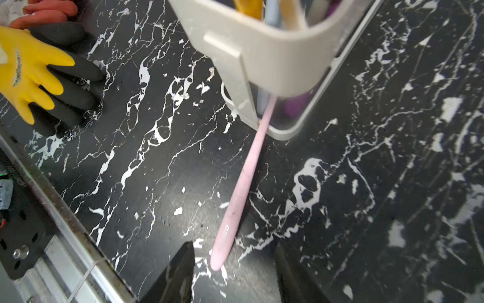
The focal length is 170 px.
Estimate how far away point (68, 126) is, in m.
0.215
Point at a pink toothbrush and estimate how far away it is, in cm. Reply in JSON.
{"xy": [227, 230], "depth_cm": 14.7}
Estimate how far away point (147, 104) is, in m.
0.194
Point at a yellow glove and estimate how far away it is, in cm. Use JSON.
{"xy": [32, 83], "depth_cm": 19.7}
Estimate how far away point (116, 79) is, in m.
0.210
